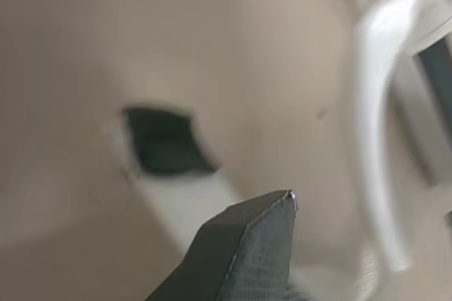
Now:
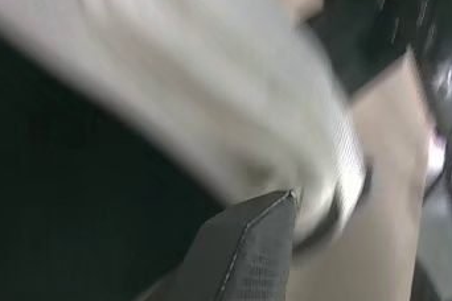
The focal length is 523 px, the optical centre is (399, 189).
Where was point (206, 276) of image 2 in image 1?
on the gripper
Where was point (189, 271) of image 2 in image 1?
on the gripper
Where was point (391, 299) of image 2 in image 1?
out of view
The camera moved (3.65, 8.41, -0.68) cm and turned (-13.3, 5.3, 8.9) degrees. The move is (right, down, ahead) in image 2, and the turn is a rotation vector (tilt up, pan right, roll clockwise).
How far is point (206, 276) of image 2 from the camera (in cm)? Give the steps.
Same point in image 1: it moves with the camera, so can't triangulate
Depth ≈ 6.5 cm
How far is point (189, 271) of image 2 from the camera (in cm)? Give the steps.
Same point in image 1: it moves with the camera, so can't triangulate
Depth ≈ 6.7 cm
